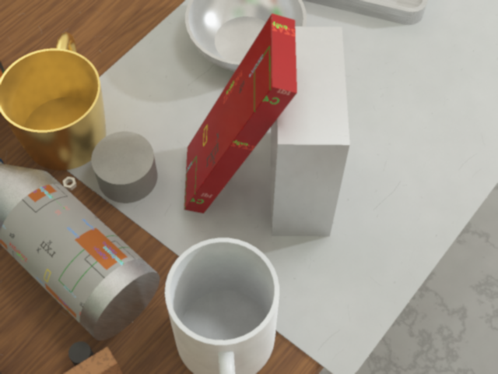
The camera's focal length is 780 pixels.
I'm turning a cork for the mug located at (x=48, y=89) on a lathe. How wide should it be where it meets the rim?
Around 0.079 m

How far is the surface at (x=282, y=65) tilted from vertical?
Around 68°

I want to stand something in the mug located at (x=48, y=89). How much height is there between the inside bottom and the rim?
Around 0.059 m

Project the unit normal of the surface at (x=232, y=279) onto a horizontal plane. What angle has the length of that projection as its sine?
Around 90°

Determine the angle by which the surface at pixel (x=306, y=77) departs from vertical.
Around 90°

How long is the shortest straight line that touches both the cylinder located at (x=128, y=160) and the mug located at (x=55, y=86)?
Around 0.007 m

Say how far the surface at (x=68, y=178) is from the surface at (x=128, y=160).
Around 0.061 m

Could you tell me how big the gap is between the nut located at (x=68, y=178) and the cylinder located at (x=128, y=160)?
Around 0.018 m

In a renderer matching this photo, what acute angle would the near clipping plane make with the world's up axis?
Around 61°

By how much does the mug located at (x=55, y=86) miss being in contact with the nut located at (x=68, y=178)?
Around 0.008 m

